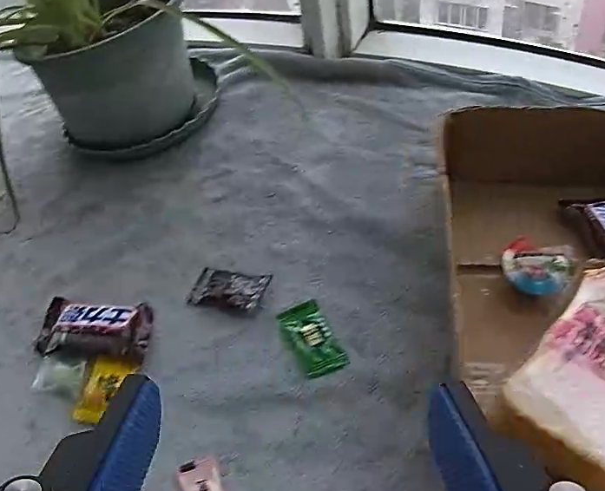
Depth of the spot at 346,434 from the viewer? Roughly 26.9 centimetres
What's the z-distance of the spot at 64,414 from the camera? Roughly 29.1 centimetres
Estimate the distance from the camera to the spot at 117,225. Roughly 38.7 centimetres
